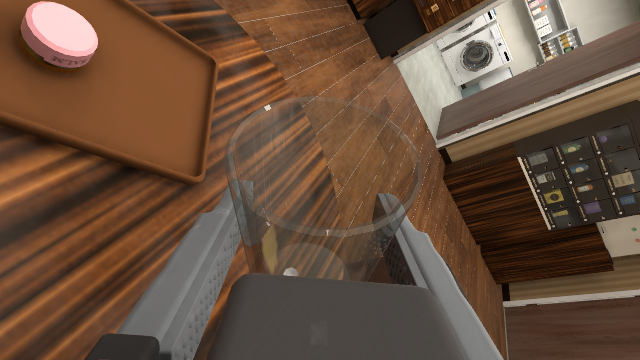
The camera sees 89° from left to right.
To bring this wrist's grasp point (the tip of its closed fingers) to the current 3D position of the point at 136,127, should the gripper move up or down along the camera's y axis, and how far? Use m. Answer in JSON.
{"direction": "up", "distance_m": 0.046}

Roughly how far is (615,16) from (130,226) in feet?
21.52

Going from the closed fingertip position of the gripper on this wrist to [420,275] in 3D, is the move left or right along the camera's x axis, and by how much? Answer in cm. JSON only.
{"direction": "right", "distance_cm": 3.6}

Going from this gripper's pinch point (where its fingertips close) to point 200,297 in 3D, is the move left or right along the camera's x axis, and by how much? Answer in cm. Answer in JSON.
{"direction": "left", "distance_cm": 3.0}

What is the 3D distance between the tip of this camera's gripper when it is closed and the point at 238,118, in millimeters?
159

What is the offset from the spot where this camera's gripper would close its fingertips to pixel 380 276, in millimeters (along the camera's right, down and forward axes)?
(115, 167, 428)

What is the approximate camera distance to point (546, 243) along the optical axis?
2.90 meters

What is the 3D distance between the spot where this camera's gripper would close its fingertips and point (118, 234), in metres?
0.12

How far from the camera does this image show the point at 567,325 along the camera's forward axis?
9.133 ft

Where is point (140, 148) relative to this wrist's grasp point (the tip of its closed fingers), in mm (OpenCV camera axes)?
(-113, -32, 42)

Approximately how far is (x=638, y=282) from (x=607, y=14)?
3949mm

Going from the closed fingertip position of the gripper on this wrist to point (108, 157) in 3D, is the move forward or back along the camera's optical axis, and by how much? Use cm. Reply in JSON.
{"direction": "forward", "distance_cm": 2.3}

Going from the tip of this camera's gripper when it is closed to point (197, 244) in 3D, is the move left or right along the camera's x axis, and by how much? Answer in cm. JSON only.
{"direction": "left", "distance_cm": 3.7}

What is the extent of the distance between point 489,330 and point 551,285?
102.7 cm

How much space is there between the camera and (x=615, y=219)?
8.964ft

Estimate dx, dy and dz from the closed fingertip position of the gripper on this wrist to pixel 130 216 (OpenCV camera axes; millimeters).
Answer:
(-112, 11, 28)

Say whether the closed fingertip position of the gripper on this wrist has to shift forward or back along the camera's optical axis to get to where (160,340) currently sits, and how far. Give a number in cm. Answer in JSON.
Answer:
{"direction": "back", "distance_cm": 9.6}

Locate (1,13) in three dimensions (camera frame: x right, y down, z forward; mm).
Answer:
(-171, -89, 174)

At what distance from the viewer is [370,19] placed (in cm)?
258.6

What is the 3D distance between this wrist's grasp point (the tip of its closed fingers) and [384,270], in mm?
481
